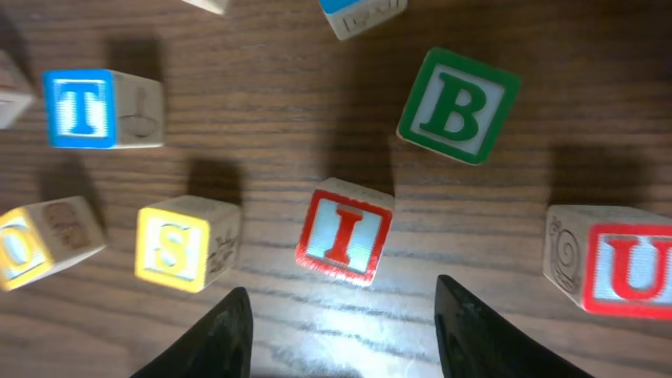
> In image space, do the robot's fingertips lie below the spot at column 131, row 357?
No.
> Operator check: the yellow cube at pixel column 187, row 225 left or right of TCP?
Left.
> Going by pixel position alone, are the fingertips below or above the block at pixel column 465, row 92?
Below.
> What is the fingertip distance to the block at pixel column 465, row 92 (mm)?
Approximately 78 millimeters.
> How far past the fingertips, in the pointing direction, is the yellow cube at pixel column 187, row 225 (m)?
Approximately 0.04 meters.
